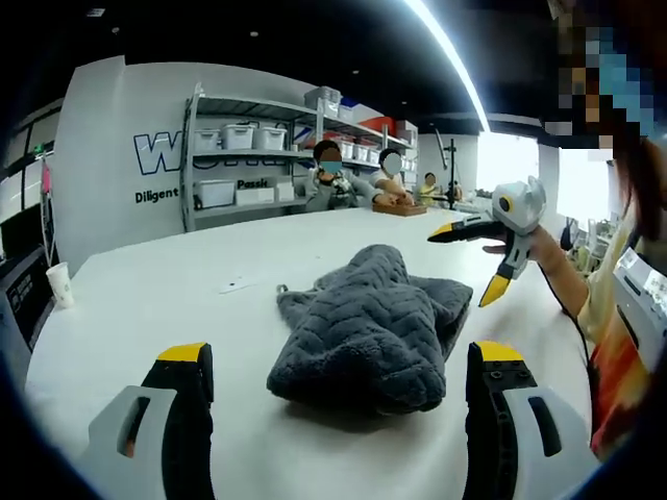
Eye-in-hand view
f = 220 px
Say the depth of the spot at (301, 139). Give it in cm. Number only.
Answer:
293.4
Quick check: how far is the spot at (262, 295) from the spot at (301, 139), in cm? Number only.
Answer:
312.1
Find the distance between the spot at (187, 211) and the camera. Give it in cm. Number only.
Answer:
195.0
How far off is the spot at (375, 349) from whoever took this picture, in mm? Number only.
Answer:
129
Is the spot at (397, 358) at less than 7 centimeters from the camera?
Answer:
No
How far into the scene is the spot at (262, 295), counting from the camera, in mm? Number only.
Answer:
348
